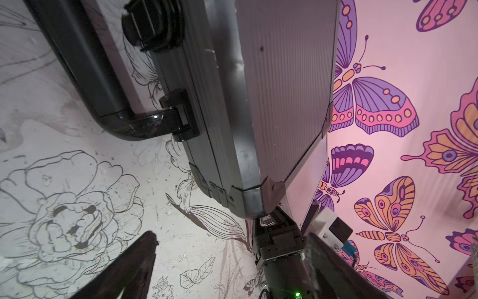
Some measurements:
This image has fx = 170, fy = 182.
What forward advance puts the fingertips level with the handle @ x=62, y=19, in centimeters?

About 5.4 centimeters.

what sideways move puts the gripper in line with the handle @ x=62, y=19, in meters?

Best guess: 0.097 meters to the left.

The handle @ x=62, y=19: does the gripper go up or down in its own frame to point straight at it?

Shift up.

